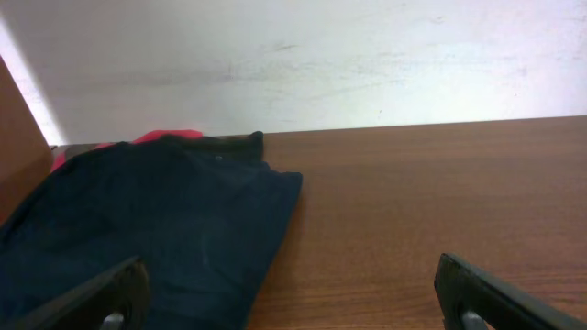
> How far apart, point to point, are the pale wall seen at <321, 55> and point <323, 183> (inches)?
Roughly 10.1 inches in a straight line.
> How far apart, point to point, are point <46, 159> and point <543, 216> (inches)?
Roughly 33.4 inches in a straight line.
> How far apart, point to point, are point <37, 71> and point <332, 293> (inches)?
Roughly 27.1 inches in a straight line.
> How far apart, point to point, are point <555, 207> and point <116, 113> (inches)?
Roughly 30.1 inches in a straight line.
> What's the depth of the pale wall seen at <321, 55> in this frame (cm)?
Roughly 55.8 centimetres from the viewpoint.
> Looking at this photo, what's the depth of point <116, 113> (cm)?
Somewhere near 62.2 centimetres.
